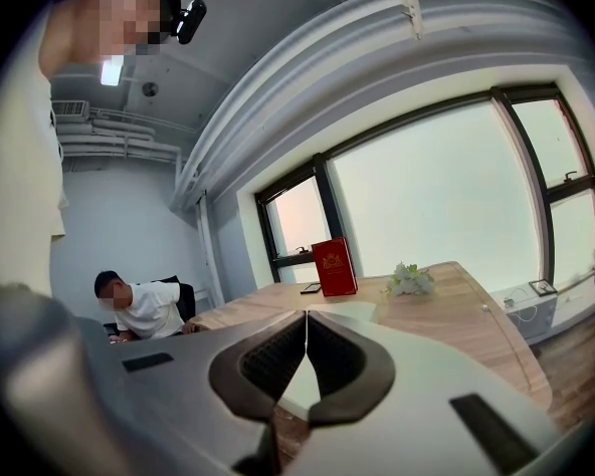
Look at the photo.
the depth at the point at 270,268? 1.73 meters
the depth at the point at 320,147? 1.14 meters
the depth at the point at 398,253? 1.02 meters
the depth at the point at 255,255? 1.61 meters
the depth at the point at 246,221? 1.62 meters
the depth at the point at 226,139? 1.04 meters
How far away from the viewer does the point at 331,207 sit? 1.21 meters
